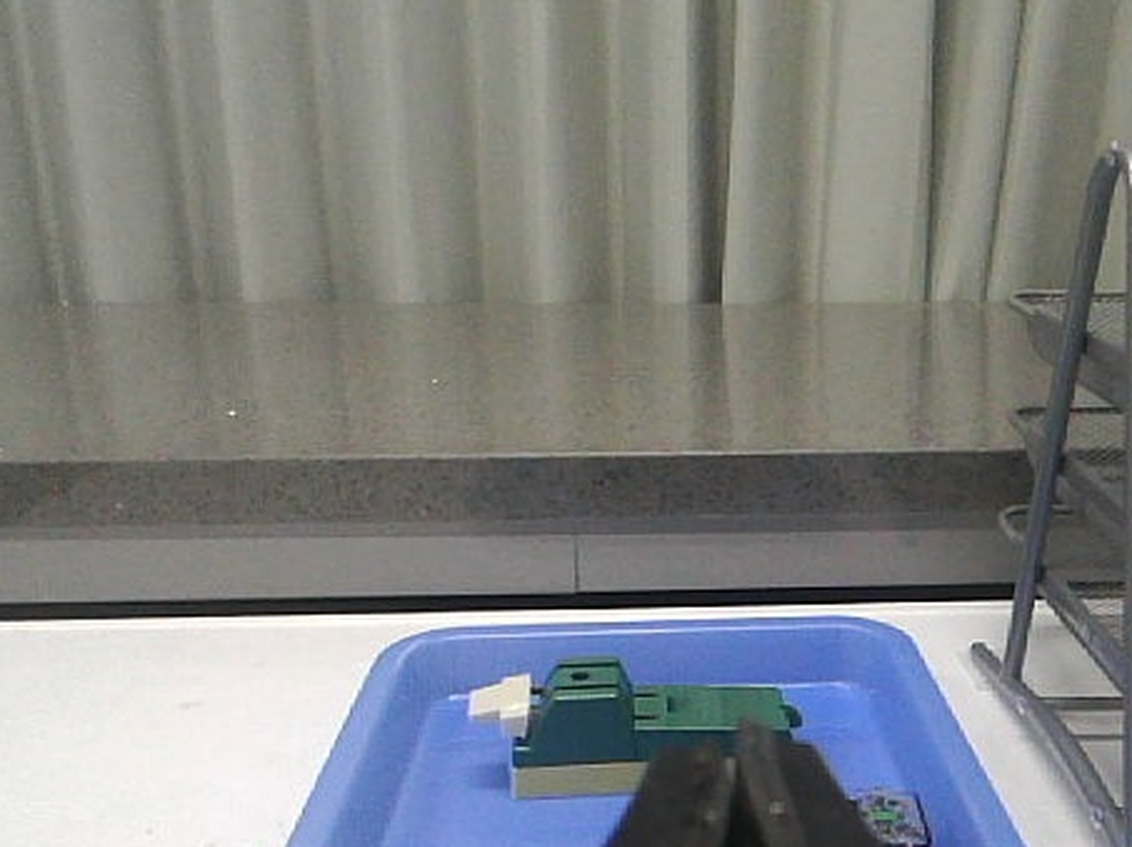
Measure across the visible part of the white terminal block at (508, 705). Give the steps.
Actual size ~ 2.7 cm
Edges: (468, 705), (531, 705)
Apparent size = 531 - 468 = 63 px
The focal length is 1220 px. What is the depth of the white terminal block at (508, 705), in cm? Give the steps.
Distance from the camera = focal length * actual size / apparent size = 1220 * 2.7 / 63 = 52.3 cm
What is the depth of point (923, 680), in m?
0.57
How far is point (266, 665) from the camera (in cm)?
65.5
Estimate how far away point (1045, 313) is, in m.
0.57
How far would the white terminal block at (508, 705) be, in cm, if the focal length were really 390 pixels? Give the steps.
Distance from the camera = focal length * actual size / apparent size = 390 * 2.7 / 63 = 16.7 cm
